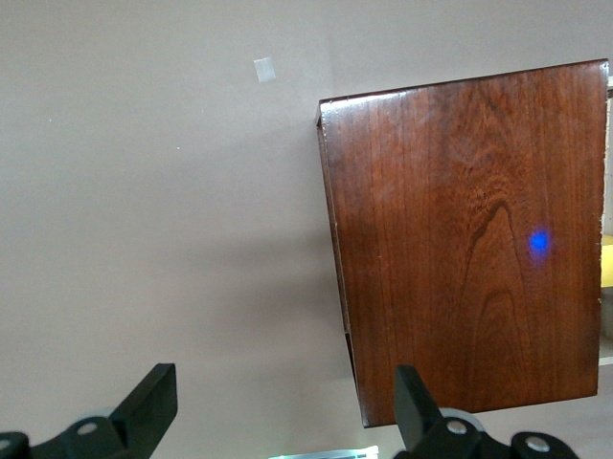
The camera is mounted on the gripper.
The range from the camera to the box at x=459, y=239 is 36 cm.
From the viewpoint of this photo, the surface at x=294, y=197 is 55 cm away.
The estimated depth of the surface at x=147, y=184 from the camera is 54 cm.
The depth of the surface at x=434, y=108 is 33 cm.
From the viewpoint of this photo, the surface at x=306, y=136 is 53 cm away.
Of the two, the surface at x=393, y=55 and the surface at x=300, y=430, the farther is the surface at x=300, y=430.
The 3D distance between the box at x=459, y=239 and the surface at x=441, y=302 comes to 7 cm.
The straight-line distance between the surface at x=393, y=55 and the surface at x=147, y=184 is 40 cm.
